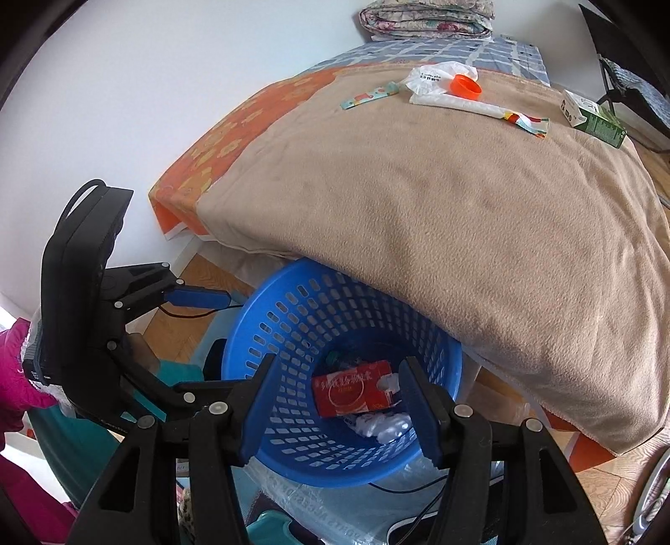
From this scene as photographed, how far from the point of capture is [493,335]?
0.514 feet

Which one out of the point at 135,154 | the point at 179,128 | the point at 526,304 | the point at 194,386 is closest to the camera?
the point at 194,386

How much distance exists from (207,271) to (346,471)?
0.791 meters

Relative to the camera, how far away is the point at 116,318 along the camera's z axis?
12.8 centimetres

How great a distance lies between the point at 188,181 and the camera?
484 millimetres

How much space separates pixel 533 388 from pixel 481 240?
0.440 feet

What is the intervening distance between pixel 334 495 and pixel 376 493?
76 mm

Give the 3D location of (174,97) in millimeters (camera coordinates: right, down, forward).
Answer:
(-548, -654, 550)

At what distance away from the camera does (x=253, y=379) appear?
3.74 inches

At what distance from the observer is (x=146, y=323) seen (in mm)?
776

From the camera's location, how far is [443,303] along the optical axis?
0.571ft

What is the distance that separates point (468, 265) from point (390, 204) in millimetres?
89

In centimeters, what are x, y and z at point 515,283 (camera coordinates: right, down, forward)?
(13.0, -0.6, 15.7)

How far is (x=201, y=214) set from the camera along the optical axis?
14.49 inches

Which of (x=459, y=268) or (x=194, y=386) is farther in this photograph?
(x=459, y=268)

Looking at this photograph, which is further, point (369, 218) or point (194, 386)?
point (369, 218)

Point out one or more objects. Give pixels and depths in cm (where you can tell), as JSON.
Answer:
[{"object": "small patterned strip", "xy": [369, 95], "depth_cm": 33.8}, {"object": "green-and-white carton", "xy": [594, 119]}, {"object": "orange cap", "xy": [465, 86], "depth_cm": 25.8}, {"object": "white plastic bag", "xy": [431, 77]}, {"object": "long white wrapper", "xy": [481, 107], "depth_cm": 24.2}, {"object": "folded floral quilt", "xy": [426, 18]}]

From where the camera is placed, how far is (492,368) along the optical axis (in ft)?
0.602
